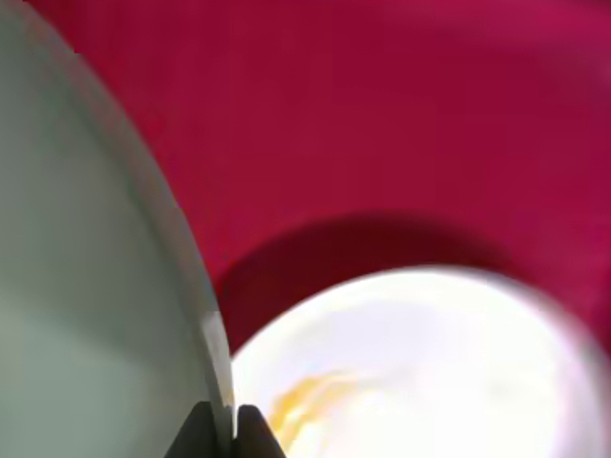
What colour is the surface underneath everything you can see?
Deep pinkish red
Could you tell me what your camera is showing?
A blurry close-up shows a large pale grey-green dish at the left by my dark gripper tips, and a round white dish with a yellowish-orange mark, over a flat backdrop.
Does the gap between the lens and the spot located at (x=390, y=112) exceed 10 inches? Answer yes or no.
No
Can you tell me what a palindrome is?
A palindrome is a word or phrase that reads the same forwards and backwards, such as 'level'.
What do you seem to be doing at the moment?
I seem to be handling dishes, with my gripper at the edge of a large one.
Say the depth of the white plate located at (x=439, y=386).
About 9.1 inches from the camera.
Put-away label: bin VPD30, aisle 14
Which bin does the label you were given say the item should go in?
The label says it should go in bin VPD30.
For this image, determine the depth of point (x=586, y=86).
It's about 8.9 inches away.
